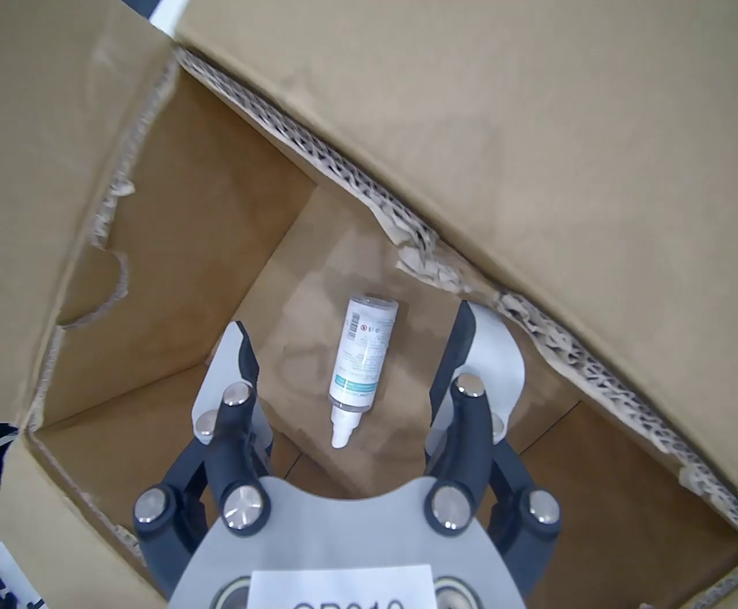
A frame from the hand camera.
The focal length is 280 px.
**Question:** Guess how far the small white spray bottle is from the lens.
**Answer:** 22.2 centimetres

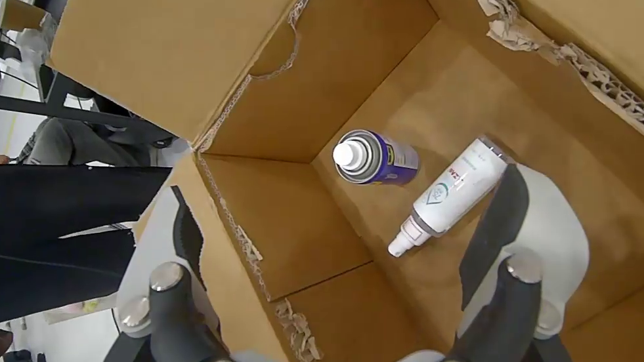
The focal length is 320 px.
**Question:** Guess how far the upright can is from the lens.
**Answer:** 25.9 centimetres

